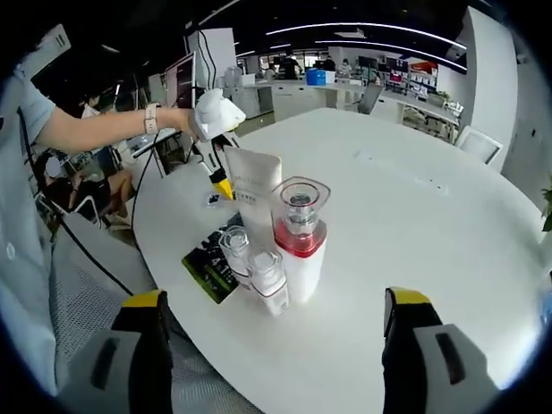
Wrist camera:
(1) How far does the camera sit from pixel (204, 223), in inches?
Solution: 13.9 inches
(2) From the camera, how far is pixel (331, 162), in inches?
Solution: 19.2 inches
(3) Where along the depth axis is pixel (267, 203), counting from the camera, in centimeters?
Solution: 15.4 centimeters
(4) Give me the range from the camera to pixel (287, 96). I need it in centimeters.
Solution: 257.3 centimeters
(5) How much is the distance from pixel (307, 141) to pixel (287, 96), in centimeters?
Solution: 247.7 centimeters
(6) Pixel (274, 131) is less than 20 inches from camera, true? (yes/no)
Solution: No
